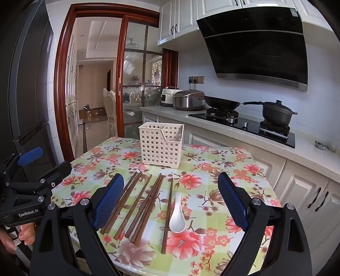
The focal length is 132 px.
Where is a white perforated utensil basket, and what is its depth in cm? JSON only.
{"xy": [160, 146], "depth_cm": 45.4}
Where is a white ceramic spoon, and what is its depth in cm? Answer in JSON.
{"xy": [177, 218], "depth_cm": 25.8}
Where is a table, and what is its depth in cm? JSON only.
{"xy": [212, 212], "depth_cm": 28.4}
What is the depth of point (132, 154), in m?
0.573
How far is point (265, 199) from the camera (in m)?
0.297
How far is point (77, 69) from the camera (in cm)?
360.7
